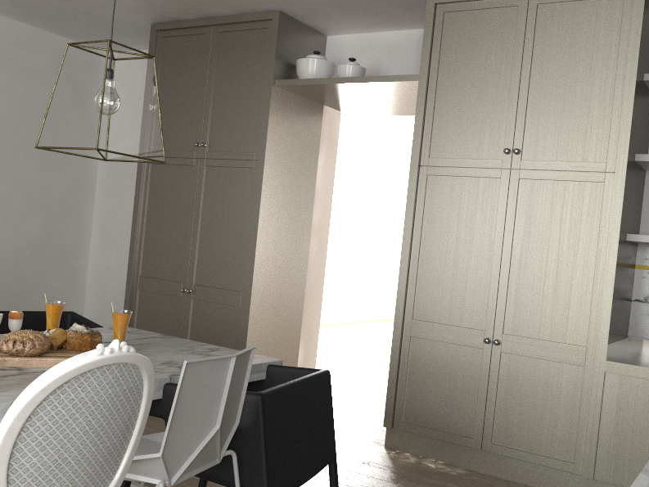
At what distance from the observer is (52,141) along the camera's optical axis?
544 cm

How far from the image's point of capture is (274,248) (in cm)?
444

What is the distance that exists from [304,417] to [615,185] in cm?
182

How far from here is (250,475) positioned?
6.96 feet

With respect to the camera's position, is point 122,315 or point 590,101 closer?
point 122,315

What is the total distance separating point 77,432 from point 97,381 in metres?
0.11

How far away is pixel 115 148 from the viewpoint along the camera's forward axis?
264 cm

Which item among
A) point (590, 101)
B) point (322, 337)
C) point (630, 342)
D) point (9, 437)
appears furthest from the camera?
point (322, 337)

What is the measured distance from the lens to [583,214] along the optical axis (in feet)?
11.0

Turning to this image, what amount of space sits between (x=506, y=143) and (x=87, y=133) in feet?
11.5

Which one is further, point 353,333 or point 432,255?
point 353,333

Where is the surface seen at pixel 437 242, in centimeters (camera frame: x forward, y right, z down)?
(372, 58, 0)

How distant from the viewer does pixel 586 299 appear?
332cm

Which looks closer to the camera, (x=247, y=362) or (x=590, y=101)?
(x=247, y=362)

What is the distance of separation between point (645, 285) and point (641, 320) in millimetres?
177

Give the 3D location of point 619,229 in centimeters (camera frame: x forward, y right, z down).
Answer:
(323, 130, -6)

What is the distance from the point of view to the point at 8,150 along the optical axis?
202 inches

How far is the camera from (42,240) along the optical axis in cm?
544

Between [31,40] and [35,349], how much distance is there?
146 inches

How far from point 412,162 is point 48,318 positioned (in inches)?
79.4

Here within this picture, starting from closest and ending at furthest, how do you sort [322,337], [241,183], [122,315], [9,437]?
[9,437], [122,315], [241,183], [322,337]

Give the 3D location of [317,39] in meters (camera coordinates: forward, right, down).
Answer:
(4.64, -0.04, -1.30)

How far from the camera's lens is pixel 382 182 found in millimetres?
10003
